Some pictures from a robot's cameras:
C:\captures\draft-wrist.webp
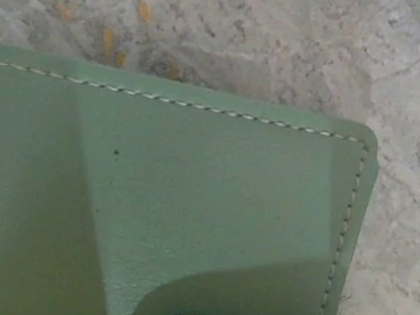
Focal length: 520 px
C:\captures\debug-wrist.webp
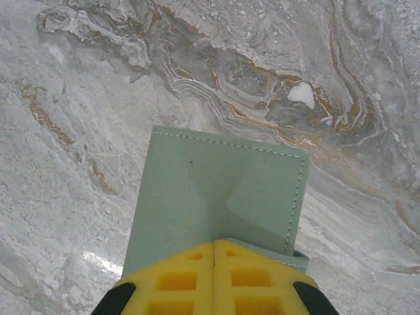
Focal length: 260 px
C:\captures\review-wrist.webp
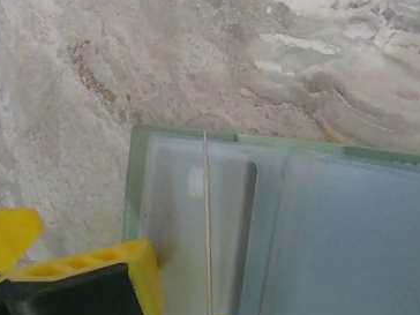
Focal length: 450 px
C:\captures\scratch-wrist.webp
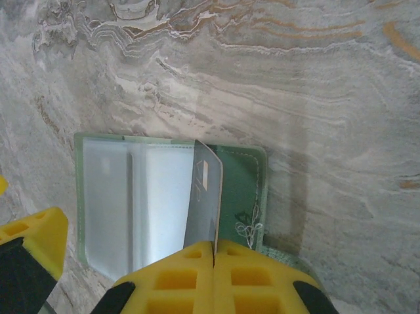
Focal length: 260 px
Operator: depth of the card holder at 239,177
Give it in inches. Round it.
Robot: 4 inches
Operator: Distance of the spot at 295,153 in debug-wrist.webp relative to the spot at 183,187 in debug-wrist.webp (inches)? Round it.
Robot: 2 inches
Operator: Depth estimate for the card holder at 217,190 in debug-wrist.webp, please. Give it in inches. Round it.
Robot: 4 inches
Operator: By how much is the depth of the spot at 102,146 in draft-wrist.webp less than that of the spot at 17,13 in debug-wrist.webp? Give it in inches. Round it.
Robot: 5 inches
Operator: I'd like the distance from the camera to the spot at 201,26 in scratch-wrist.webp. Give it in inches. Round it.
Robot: 5 inches
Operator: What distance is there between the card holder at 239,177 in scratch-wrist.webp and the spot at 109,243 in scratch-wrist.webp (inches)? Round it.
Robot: 5 inches
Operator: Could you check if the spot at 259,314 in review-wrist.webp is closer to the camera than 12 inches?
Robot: yes
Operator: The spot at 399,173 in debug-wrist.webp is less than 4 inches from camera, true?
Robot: no
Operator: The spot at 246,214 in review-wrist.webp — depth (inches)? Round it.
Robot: 6 inches
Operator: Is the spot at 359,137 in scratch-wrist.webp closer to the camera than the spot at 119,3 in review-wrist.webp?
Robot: yes
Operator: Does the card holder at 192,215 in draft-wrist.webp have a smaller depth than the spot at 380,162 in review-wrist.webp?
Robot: yes
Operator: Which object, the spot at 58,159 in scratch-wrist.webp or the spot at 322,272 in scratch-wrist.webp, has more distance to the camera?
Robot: the spot at 58,159 in scratch-wrist.webp
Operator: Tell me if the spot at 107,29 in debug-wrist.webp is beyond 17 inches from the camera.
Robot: no
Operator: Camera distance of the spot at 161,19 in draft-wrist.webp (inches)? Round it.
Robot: 4 inches
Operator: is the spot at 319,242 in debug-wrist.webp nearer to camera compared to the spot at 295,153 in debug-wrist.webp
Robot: no
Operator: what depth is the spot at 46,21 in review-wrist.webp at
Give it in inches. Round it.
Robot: 12 inches
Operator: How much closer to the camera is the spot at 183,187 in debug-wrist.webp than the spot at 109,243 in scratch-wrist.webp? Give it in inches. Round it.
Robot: 3 inches
